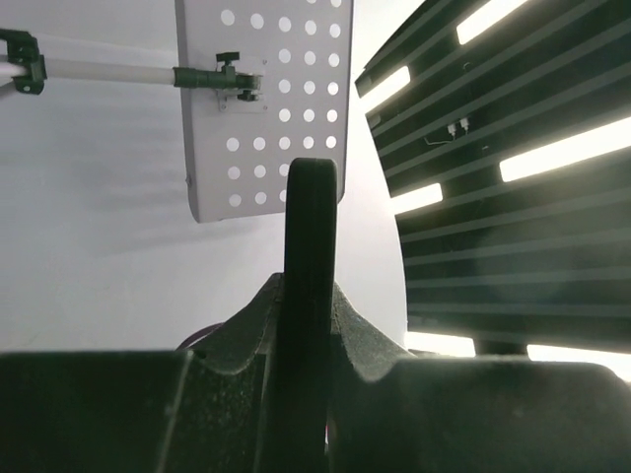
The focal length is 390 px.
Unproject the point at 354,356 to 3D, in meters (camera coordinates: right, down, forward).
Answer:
(0.009, 0.022, 0.074)

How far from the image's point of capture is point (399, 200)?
2.64 meters

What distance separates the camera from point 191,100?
53.8 centimetres

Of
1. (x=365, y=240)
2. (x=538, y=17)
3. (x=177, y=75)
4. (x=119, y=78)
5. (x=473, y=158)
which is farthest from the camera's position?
(x=473, y=158)

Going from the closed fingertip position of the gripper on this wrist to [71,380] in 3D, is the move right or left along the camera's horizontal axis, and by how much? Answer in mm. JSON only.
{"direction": "left", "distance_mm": 18}

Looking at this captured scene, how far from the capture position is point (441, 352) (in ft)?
7.82

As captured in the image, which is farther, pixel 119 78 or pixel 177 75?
pixel 177 75

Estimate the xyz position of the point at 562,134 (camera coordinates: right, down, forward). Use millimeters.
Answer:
(1123, -465, 1686)

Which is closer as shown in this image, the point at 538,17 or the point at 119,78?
the point at 119,78

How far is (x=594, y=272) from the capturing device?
1707mm

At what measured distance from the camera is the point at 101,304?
0.66 m

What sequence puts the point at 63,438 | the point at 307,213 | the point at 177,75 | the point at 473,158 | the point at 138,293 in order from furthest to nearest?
1. the point at 473,158
2. the point at 138,293
3. the point at 177,75
4. the point at 307,213
5. the point at 63,438

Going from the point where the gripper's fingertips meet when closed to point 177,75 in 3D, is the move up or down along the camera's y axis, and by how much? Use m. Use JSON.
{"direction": "up", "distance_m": 0.227}

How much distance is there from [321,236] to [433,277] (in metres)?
2.54

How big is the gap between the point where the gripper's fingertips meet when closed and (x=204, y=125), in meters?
0.47

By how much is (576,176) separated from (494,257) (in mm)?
581

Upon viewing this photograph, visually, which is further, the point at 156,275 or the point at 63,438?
the point at 156,275

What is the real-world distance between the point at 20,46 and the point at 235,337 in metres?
0.45

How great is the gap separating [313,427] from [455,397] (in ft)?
0.21

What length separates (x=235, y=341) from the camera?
8.4cm

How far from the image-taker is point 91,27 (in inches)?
26.26

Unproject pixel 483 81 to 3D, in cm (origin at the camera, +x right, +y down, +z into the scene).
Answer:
(90.3, -81.6, 197.0)

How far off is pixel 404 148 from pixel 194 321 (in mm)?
2142

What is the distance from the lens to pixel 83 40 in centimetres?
67.7

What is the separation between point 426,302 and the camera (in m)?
2.56

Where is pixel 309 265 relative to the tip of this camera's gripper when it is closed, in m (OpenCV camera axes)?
(0.002, -0.012, -0.056)

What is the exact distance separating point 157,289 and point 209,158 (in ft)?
0.91
